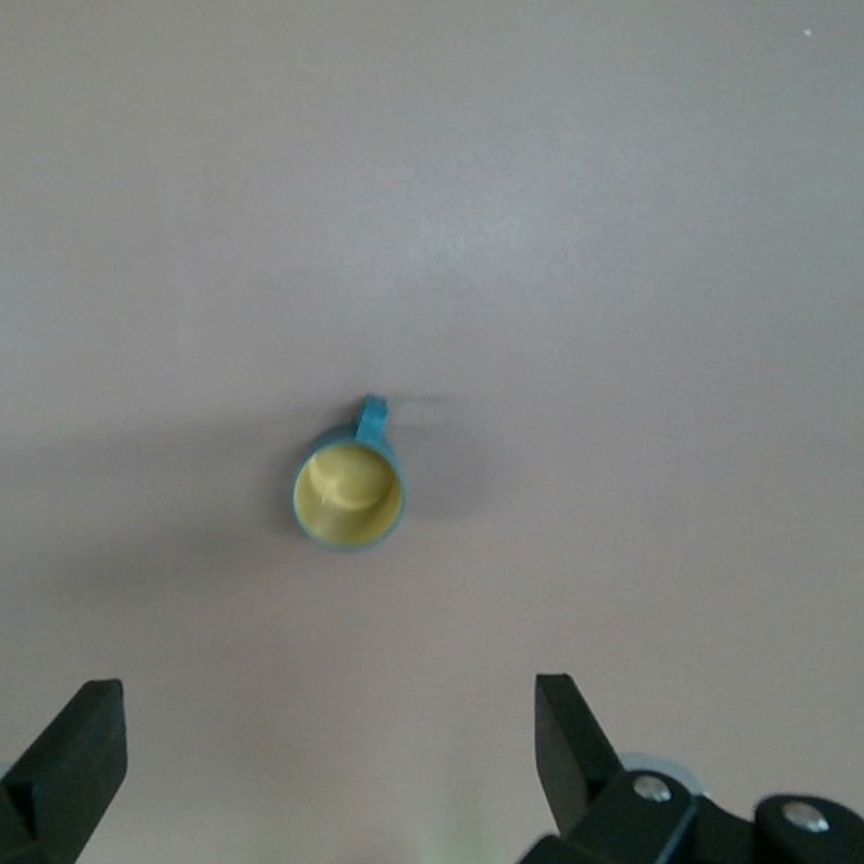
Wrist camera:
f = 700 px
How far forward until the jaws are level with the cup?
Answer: Approx. 0.419 m
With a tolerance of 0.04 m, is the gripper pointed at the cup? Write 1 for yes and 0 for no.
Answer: 1
